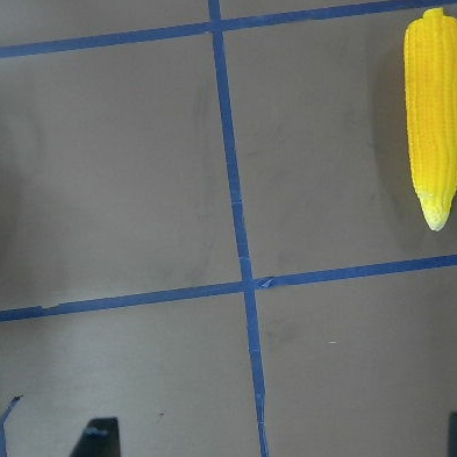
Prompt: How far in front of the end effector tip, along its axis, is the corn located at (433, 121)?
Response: 30.6 centimetres

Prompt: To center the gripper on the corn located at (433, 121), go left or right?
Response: right

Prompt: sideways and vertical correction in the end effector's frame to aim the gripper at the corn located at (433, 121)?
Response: right 14.6 centimetres / up 12.0 centimetres

